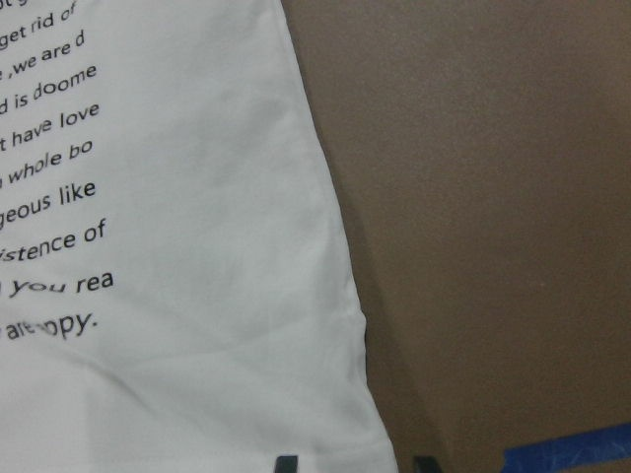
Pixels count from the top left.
Can you tell me which is farther away, the spot at pixel (113, 162) or the spot at pixel (221, 371)? Answer: the spot at pixel (113, 162)
Report the point-to-point distance between the spot at pixel (129, 364) and the spot at pixel (113, 162). Answer: roughly 9.4cm
How far off is the spot at pixel (84, 325) from whoever took this picture? Answer: roughly 18.8cm
How far off is the spot at pixel (129, 364) from whoever took this picture? Answer: roughly 18.3cm
What's the camera depth reading for the spot at pixel (582, 185)? Answer: roughly 17.3cm
How far does the spot at pixel (317, 438) sit from the spot at pixel (221, 371)? Answer: roughly 4.4cm
Give me the depth of the spot at pixel (317, 438). Answer: roughly 16.1cm
what is distance of the spot at pixel (357, 362) to the camera Answer: roughly 16.7cm
